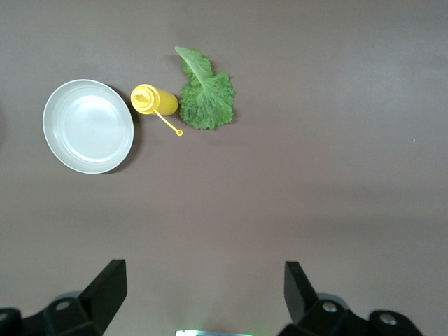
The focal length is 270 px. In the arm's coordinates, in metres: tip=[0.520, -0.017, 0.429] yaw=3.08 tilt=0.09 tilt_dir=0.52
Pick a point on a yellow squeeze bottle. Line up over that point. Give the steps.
Yellow squeeze bottle: pixel (150, 99)
Going straight down, the gripper lands at: (233, 164)
Offset right in the picture ~ -0.125 m
Offset up in the picture ~ 0.126 m
Picture right, in the arm's axes = (cos(yaw), sin(yaw)) = (cos(3.08), sin(3.08)) = (-0.998, 0.062)
Picture up, in the arm's axes = (-sin(yaw), cos(yaw)) = (-0.062, -0.998)
Move = offset right * picture right + offset up * picture up = -0.125 * (-0.998, 0.062) + 0.126 * (-0.062, -0.998) = (0.117, -0.133) m
New position = tip + move = (0.520, -0.017) + (0.117, -0.133) = (0.637, -0.150) m
Distance to move = sqrt(0.117**2 + (-0.133)**2) = 0.177 m
Lined up before the move (within 0.02 m)? 0.177 >= 0.02, so no
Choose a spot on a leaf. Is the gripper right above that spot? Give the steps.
Leaf: pixel (207, 96)
Going straight down, the gripper lands at: (233, 164)
Offset right in the picture ~ -0.050 m
Offset up in the picture ~ 0.142 m
Picture right, in the arm's axes = (cos(yaw), sin(yaw)) = (cos(3.08), sin(3.08)) = (-0.998, 0.062)
Picture up, in the arm's axes = (-sin(yaw), cos(yaw)) = (-0.062, -0.998)
Move = offset right * picture right + offset up * picture up = -0.050 * (-0.998, 0.062) + 0.142 * (-0.062, -0.998) = (0.041, -0.145) m
New position = tip + move = (0.520, -0.017) + (0.041, -0.145) = (0.561, -0.162) m
Distance to move = sqrt(0.041**2 + (-0.145)**2) = 0.151 m
Lined up (within 0.02 m)? 0.151 >= 0.02, so no
